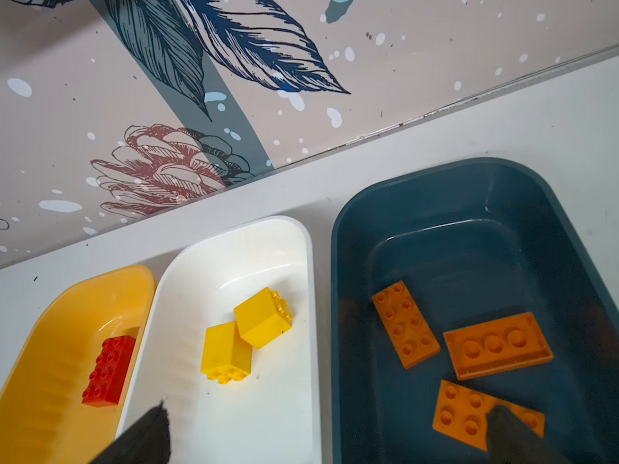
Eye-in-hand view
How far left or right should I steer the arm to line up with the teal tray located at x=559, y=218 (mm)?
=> 152 millimetres right.
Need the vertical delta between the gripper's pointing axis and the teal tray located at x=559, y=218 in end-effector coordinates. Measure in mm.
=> 6 millimetres up.
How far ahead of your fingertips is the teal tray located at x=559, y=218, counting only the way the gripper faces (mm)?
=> 133 millimetres.
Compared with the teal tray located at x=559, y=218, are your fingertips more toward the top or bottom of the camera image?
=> Bottom.
